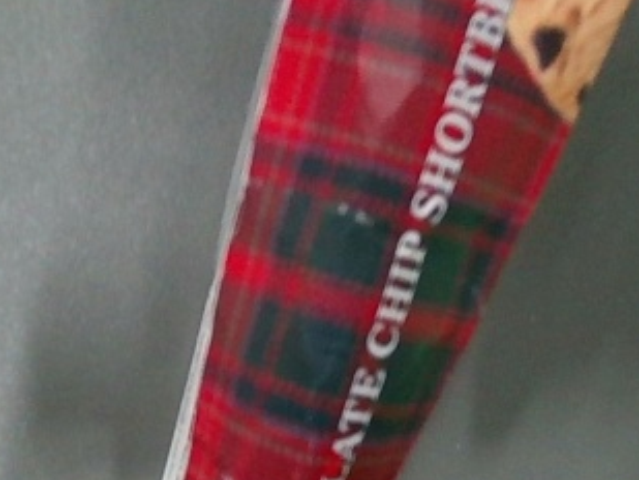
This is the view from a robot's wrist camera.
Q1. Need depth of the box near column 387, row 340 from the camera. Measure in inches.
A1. Maybe 4.4 inches.

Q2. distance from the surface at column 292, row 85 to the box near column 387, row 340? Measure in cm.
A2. Straight line: 3.7 centimetres.

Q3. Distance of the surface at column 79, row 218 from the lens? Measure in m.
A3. 0.164 metres.

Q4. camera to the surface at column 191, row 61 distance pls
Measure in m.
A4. Maybe 0.162 metres.

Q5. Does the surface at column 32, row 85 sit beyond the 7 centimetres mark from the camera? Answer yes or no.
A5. Yes

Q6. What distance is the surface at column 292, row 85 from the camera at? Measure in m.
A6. 0.110 metres or so.

